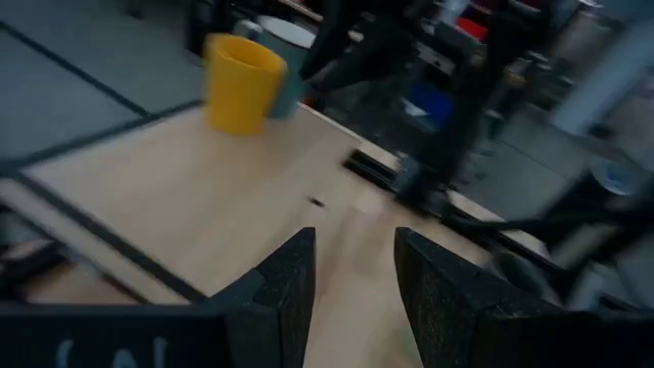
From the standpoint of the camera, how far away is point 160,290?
9.49 inches

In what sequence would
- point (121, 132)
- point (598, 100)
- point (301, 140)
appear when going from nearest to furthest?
point (301, 140)
point (121, 132)
point (598, 100)

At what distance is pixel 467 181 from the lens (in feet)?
9.728

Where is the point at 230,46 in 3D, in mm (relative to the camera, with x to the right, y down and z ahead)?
(-124, -176, 412)

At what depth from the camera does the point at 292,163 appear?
0.432 m

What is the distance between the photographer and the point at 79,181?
0.284m

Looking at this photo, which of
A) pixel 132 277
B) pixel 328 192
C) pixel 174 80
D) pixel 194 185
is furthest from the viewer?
pixel 174 80

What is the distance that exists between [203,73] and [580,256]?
9.028ft

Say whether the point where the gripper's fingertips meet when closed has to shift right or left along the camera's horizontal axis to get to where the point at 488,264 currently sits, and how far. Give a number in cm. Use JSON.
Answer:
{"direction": "right", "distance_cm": 23.7}

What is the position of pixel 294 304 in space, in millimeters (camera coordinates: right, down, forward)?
(-7, 25, 71)

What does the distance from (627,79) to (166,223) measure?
243.88 inches

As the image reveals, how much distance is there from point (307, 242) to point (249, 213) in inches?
10.04

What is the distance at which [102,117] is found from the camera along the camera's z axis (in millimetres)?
1836

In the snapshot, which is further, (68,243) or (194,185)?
(194,185)

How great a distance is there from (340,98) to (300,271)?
3266 millimetres

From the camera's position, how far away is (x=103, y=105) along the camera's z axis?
1.917m

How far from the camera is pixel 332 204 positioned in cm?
64.3

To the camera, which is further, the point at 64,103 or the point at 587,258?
the point at 64,103

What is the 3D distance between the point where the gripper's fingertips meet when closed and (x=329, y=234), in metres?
0.472

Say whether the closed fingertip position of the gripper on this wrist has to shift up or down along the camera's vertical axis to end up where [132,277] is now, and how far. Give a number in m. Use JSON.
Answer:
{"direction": "down", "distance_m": 0.047}

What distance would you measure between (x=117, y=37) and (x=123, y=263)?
3.062 m

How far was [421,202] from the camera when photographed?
73.4cm

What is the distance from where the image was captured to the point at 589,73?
464.6 centimetres

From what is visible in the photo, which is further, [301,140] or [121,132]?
[121,132]

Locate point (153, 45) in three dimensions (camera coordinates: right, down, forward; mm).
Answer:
(-1454, -1177, 2718)

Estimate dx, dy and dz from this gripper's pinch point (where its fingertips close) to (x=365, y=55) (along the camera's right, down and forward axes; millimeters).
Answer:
(19, -126, 157)

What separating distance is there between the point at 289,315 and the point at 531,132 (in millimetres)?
5612
